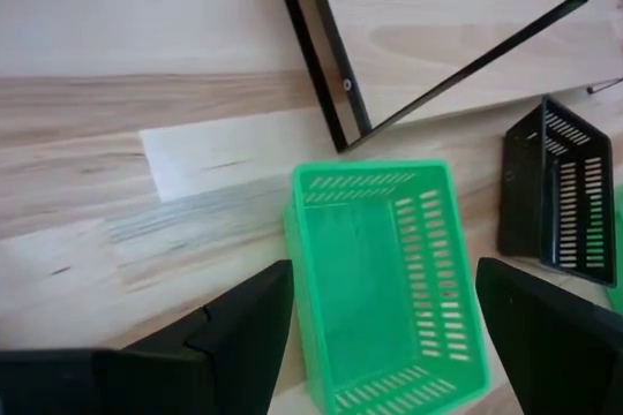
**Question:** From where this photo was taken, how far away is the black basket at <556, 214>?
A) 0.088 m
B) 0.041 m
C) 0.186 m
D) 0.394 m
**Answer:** D) 0.394 m

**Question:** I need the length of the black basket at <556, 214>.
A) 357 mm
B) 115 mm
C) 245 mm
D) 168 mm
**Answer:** D) 168 mm

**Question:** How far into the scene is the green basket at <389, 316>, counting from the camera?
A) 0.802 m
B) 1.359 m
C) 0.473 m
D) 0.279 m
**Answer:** D) 0.279 m

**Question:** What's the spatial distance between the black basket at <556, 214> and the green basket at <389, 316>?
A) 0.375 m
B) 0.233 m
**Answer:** B) 0.233 m

